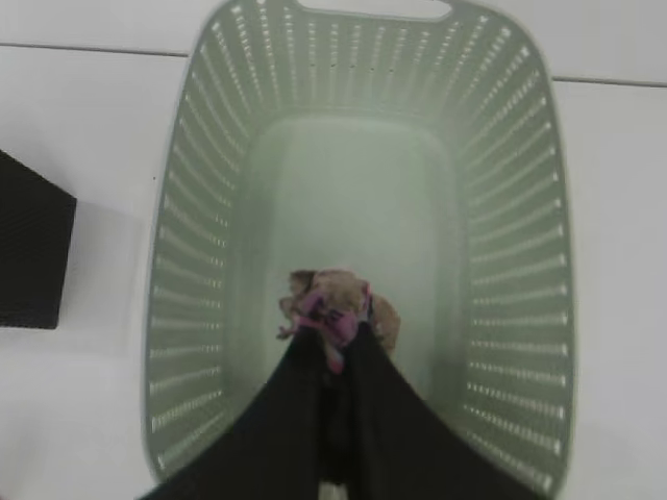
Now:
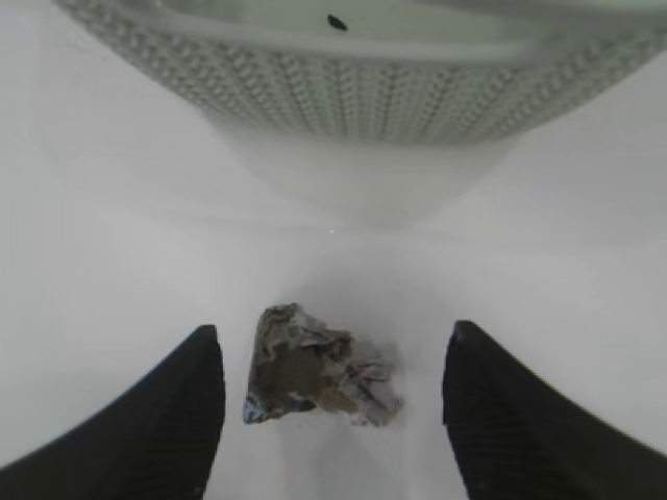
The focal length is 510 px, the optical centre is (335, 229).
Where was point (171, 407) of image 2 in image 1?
on the gripper
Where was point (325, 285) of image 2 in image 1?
out of view
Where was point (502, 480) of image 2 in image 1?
on the gripper
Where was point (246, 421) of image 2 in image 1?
out of view
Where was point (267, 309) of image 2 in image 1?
out of view
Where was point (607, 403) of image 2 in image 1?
out of view
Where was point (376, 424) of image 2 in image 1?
out of view
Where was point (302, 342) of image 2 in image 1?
out of view
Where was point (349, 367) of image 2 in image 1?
out of view
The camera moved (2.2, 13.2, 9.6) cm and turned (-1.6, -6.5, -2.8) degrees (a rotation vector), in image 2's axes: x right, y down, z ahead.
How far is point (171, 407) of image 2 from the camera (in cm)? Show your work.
In image 1: it moves with the camera, so can't triangulate
Estimated depth ≈ 8.3 cm
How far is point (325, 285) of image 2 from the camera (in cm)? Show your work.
In image 1: out of view, so can't triangulate
Estimated depth ≈ 16.0 cm
